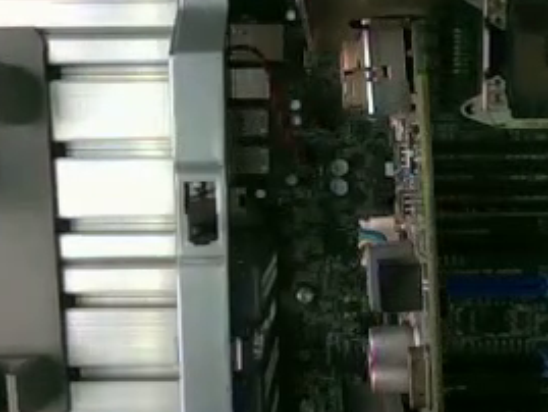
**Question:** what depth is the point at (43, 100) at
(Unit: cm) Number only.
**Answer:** 42.0

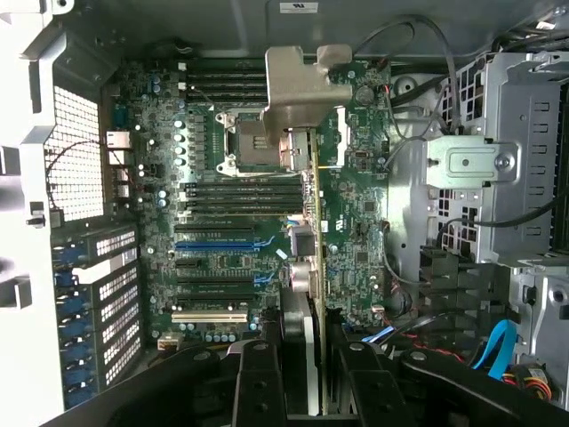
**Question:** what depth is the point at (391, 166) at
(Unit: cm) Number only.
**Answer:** 39.7

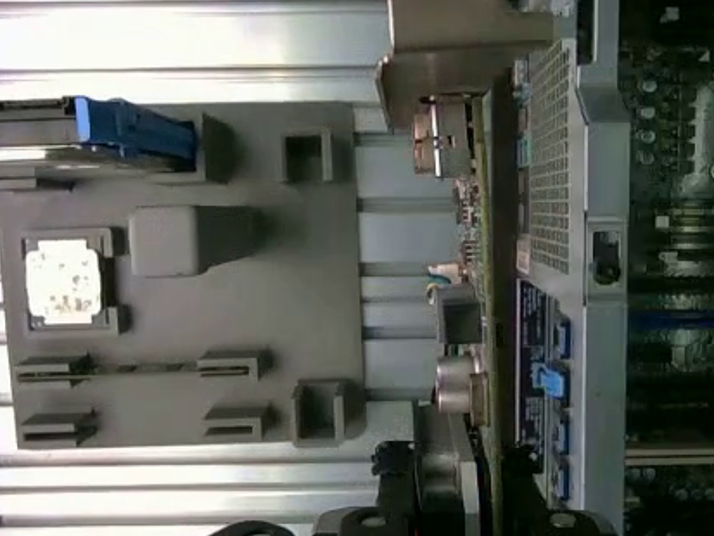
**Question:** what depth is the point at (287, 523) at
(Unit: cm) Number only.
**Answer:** 43.6

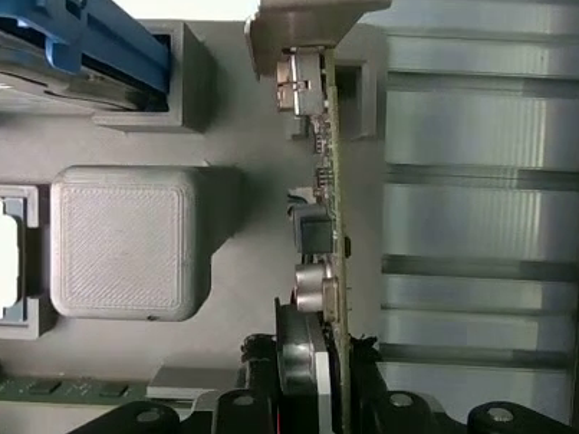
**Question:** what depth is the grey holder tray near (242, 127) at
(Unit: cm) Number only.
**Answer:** 23.7

